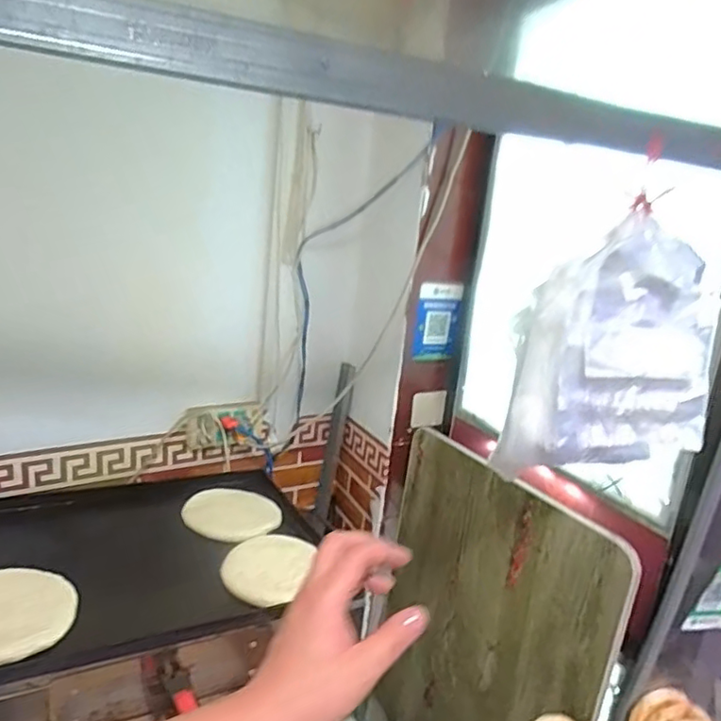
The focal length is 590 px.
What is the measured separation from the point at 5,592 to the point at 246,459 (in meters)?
0.731

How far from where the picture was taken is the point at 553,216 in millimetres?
1324

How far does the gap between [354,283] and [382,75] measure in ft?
3.302

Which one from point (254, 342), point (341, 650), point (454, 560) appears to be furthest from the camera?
point (254, 342)

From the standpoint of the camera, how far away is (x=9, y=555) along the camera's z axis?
102.6 centimetres

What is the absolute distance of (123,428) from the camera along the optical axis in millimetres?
1310

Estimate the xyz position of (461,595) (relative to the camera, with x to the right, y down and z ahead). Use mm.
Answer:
(217, 504, 1267)

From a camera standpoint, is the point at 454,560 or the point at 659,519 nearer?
the point at 659,519

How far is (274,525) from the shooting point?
1164mm

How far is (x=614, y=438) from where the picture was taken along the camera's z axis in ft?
2.402

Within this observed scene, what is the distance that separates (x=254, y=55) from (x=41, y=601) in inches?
32.09

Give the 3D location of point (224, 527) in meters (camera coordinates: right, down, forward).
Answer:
(-0.267, 0.326, 1.143)

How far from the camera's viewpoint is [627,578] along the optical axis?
3.002ft

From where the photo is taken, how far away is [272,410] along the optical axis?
1.499 meters

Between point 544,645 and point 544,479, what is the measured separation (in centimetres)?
30.2

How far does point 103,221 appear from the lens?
3.193 ft

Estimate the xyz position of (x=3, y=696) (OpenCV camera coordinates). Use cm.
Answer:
(-45.0, 42.4, 71.9)

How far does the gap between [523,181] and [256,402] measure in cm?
80.6

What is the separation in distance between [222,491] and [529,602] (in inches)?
26.10

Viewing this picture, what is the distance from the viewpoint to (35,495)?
3.873ft

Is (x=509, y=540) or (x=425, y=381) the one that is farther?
(x=425, y=381)

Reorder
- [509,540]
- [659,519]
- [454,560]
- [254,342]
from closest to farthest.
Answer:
[659,519] → [509,540] → [454,560] → [254,342]

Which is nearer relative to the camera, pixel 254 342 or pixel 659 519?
pixel 659 519
